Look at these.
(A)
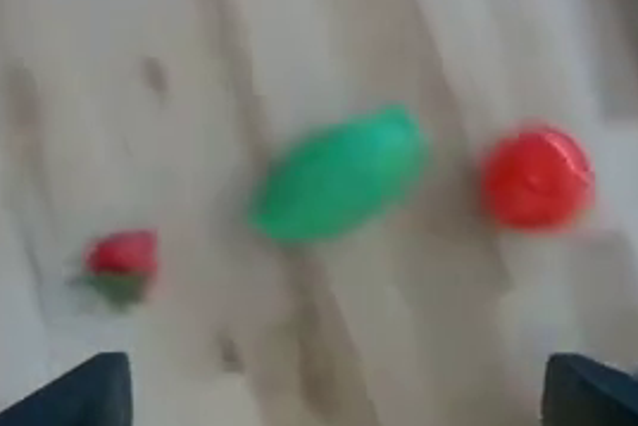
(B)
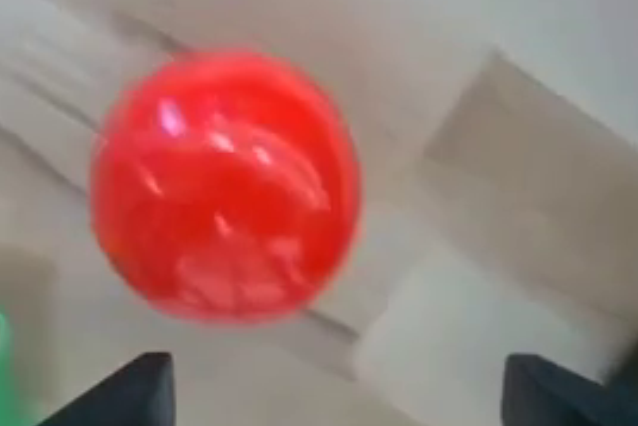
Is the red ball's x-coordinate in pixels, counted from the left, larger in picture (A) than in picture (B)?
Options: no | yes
yes
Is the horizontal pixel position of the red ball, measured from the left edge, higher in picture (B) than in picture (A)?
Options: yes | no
no
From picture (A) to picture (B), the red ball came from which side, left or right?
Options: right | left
right
